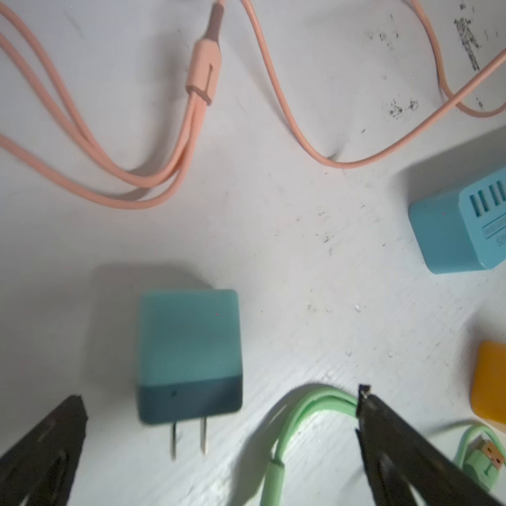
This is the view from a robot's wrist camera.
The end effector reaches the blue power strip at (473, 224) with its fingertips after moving 15.3 cm to the right, 2.2 cm up and 9.6 cm forward.
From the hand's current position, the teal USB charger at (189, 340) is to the left.
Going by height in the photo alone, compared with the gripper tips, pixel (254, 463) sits lower.
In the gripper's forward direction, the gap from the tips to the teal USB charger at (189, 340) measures 2.2 cm.
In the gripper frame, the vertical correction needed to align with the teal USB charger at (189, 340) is 0.7 cm up.
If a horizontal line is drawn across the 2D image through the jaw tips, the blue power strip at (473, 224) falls above it.
